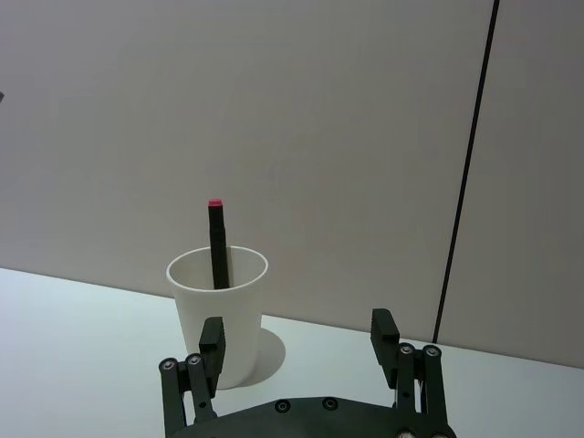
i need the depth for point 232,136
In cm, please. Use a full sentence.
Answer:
The distance between the lens and point 232,136 is 37.8 centimetres.
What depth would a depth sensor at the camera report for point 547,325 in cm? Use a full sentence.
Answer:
Along the camera's viewing axis, point 547,325 is 35.9 centimetres out.
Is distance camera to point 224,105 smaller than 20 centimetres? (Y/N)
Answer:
N
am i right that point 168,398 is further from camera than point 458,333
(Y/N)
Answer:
N
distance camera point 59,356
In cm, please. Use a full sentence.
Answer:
As far as I can tell, point 59,356 is 37.3 centimetres from the camera.
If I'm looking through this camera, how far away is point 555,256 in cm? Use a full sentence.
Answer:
The distance from the camera to point 555,256 is 33.3 centimetres.
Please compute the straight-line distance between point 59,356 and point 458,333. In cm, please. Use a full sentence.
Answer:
A straight line from point 59,356 to point 458,333 would be 42.6 centimetres long.
